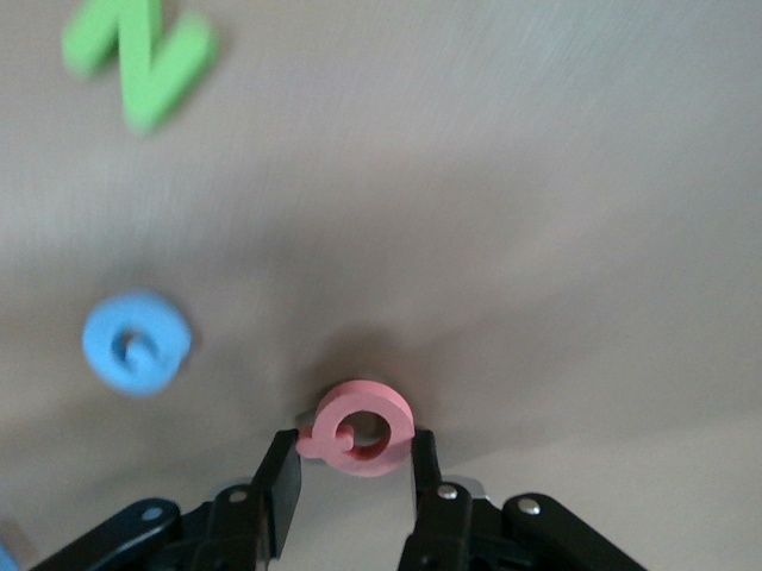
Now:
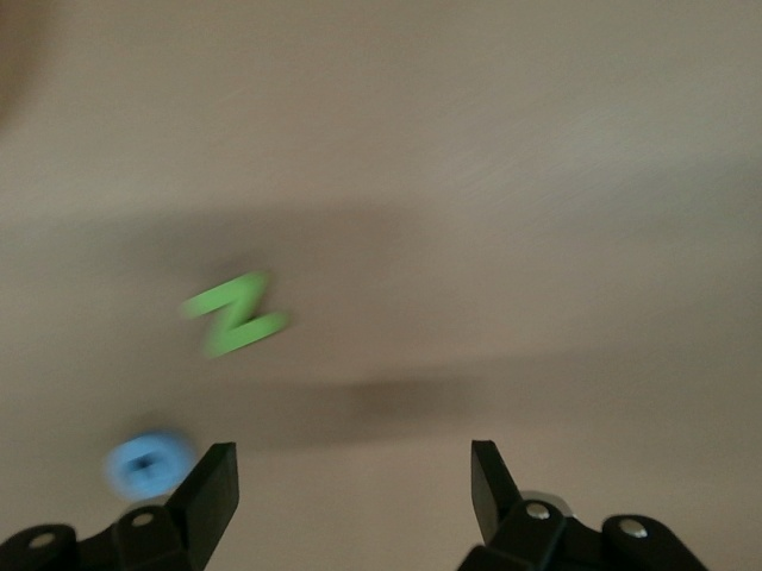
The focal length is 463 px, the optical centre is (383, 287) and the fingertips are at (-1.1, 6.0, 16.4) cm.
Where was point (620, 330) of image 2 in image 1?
out of view
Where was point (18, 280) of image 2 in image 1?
out of view
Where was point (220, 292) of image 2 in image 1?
[98, 6]
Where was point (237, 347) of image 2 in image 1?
[170, 100]
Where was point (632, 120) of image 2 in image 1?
out of view
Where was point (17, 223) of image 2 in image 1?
out of view
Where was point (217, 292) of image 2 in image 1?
[94, 7]
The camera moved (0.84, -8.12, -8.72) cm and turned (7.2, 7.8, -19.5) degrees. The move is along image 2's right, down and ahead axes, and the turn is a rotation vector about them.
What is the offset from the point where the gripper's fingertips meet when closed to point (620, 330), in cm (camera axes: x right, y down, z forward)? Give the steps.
Same point in image 1: out of view, so can't triangulate
Estimated depth ≈ 21.2 cm
Right of the camera ≈ 11.0 cm
Down from the camera ≈ 2.0 cm
Offset = (right, down, depth) - fingertips = (11.0, 2.0, 21.2) - (-1.1, 6.0, 16.4) = (12.1, -4.0, 4.8) cm
Between the fingers? no
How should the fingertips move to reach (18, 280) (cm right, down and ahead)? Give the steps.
Same point in image 1: out of view, so can't triangulate
Estimated depth ≈ 21.4 cm
Right of the camera ≈ -17.1 cm
Down from the camera ≈ -0.3 cm
Offset = (right, down, depth) - fingertips = (-17.1, -0.3, 21.4) - (-1.1, 6.0, 16.4) = (-16.0, -6.3, 5.0) cm
Between the fingers? no
